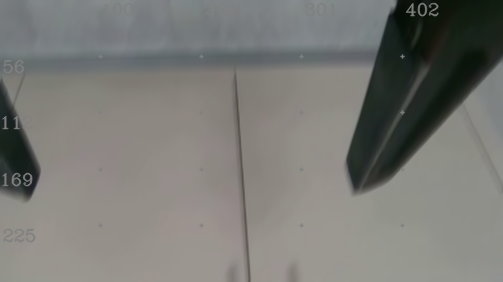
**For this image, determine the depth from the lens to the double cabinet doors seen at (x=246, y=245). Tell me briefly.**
Somewhere near 585 millimetres.

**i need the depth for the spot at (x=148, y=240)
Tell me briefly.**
581 millimetres from the camera.

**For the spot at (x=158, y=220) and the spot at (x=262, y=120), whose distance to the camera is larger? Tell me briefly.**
I'd go with the spot at (x=262, y=120).

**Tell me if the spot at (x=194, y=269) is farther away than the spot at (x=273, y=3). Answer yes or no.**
no

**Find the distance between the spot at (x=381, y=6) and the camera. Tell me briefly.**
The depth is 864 millimetres.

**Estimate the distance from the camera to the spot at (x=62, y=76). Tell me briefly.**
Around 787 millimetres.

